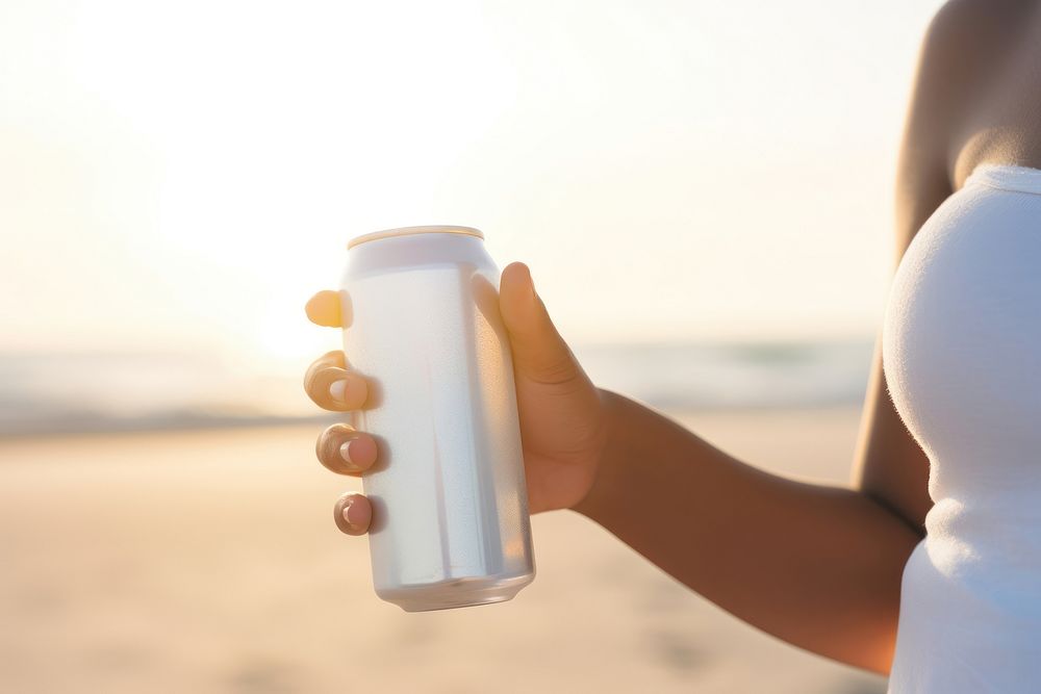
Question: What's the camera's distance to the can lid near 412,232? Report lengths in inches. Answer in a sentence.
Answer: The camera sees the can lid near 412,232 at a depth of 26.5 in.

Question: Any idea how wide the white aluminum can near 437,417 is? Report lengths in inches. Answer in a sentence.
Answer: For the white aluminum can near 437,417, the width is 2.5 in.

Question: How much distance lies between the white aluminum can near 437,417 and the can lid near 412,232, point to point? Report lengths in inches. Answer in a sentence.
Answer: The vector from the white aluminum can near 437,417 to the can lid near 412,232 has a length of 3.0 in.

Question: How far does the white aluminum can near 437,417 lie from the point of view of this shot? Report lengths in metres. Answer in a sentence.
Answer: The z-distance from the camera to the white aluminum can near 437,417 is 0.659 m.

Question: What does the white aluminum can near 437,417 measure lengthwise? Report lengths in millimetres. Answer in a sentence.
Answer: Lengthwise, the white aluminum can near 437,417 comes in at around 151 mm.

